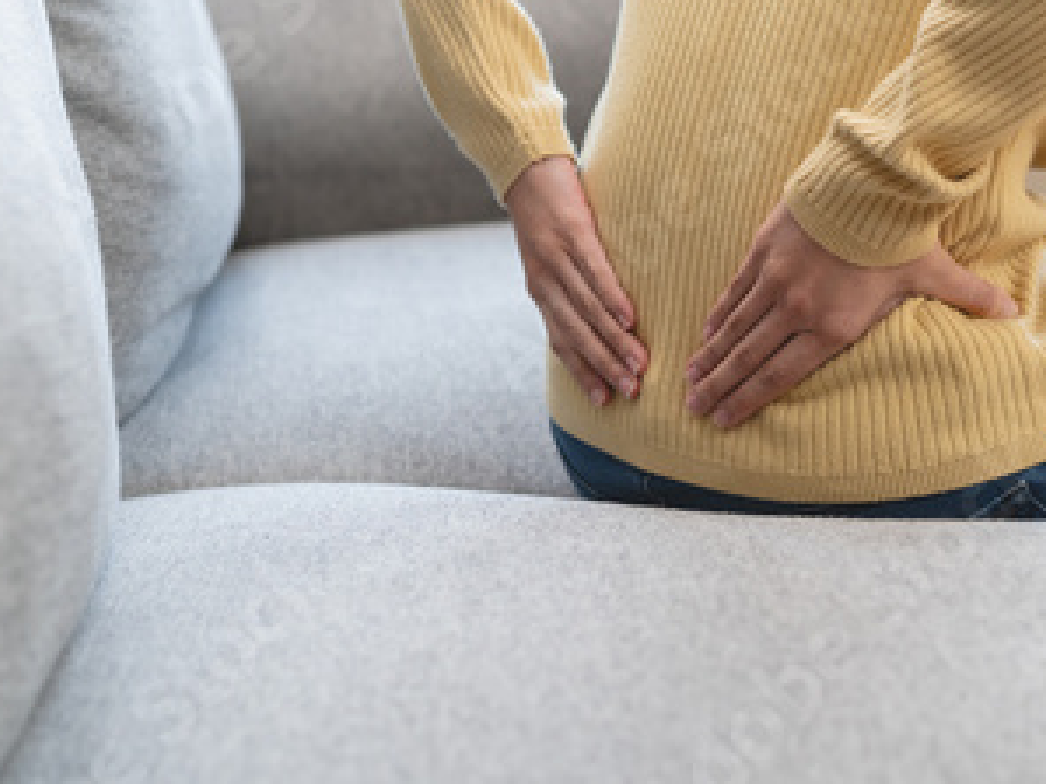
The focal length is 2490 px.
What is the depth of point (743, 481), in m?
1.627
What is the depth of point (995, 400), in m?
1.595
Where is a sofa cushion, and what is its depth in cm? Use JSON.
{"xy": [113, 26], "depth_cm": 193.9}
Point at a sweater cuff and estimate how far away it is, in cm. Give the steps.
Location: (862, 204)
Edge pixels: (799, 169), (935, 243)
Apparent size = √((935 − 799)² + (243 − 169)²) = 155 px
Actual size ≈ 9.5 cm
Depth = focal length × actual size ÷ apparent size = 2490 × 9.5 ÷ 155 = 152.6 cm
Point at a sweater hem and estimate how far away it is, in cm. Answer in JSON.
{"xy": [823, 481], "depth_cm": 160.2}
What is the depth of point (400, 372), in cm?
213.4
